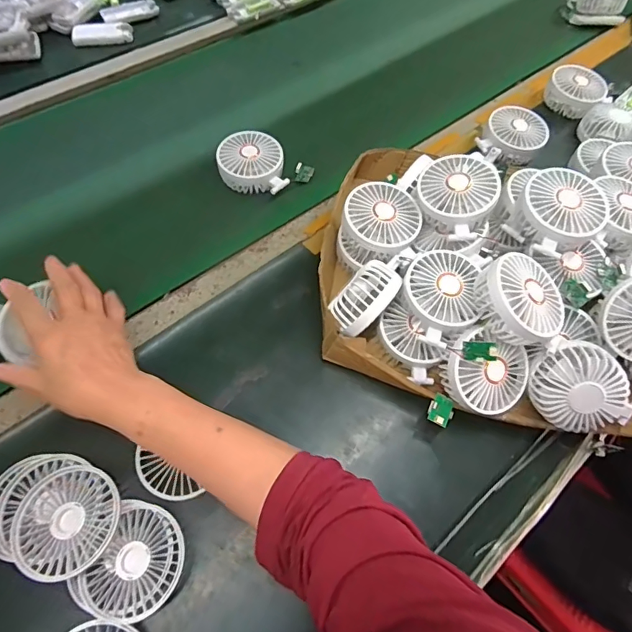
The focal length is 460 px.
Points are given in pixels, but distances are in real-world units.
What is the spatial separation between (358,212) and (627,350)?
303 millimetres

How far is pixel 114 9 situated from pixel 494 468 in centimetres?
91.6

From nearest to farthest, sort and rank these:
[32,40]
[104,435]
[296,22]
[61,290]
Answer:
[61,290]
[104,435]
[32,40]
[296,22]

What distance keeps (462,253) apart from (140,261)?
0.407m

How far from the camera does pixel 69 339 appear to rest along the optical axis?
394mm

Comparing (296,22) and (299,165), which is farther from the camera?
(296,22)

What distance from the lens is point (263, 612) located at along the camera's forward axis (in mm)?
414

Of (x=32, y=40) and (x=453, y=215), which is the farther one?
(x=32, y=40)

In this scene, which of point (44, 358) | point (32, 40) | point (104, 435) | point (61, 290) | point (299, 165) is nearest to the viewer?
point (44, 358)

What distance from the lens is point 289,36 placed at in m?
0.774

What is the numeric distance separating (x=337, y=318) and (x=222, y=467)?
0.598 ft

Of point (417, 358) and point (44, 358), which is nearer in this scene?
point (44, 358)

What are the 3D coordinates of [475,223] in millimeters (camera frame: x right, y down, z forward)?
(176, -103, 495)

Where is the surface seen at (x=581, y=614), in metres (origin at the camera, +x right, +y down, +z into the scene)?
(0.372, 0.415, 0.652)

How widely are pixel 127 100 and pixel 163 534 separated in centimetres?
59.8

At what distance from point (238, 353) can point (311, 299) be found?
108 mm

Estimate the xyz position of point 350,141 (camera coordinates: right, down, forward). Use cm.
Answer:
(5.5, -27.4, 70.4)

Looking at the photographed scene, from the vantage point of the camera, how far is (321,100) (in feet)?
2.370

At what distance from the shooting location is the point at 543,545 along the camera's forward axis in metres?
0.697

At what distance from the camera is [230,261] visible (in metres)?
0.562

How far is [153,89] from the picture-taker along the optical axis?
698 mm

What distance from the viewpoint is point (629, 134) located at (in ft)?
2.053

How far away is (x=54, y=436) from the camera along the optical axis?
1.518 ft
